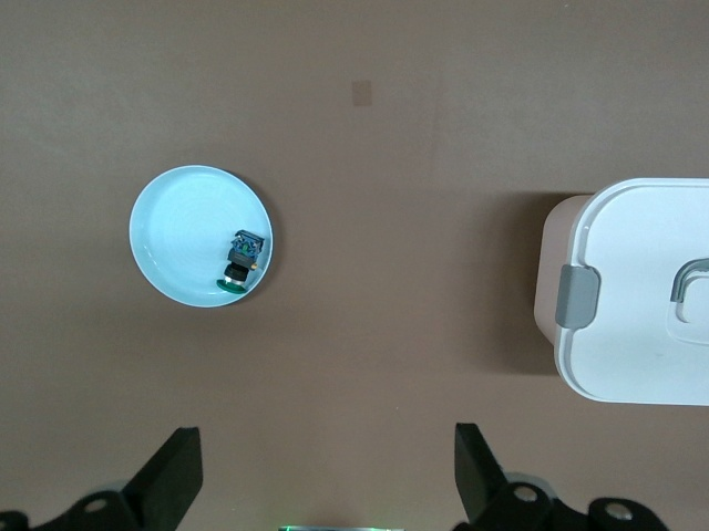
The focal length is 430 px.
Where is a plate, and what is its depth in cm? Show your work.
Position in the image: (188, 215)
Endpoints: (130, 236), (271, 236)
Size in the image = 271 - 130 = 141 px
Physical size ≈ 18.4 cm
Distance = focal length × physical size / size in the image = 430 × 18.4 / 141 = 56.1 cm
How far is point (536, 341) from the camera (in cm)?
60.3
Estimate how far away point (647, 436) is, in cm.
63.4
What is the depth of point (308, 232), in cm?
57.0
